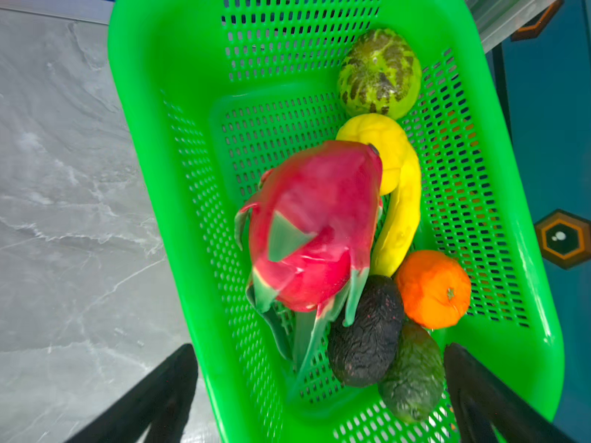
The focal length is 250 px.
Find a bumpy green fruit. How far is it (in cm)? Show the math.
Position in the image: (381, 69)
Opposite edges: (340, 70), (421, 76)
Size in pixels = sqrt((421 - 340)^2 + (76 - 70)^2) = 81 px
Real size ≈ 6.9 cm
Depth = focal length * real size / size in pixels = 250 * 6.9 / 81 = 21.3 cm
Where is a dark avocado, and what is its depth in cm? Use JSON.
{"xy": [364, 343], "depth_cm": 19.6}
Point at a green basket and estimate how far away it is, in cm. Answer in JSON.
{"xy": [226, 72], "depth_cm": 20.5}
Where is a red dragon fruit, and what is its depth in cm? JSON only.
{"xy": [317, 203], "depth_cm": 14.3}
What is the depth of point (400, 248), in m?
0.231
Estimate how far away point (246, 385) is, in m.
0.146
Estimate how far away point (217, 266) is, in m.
0.150
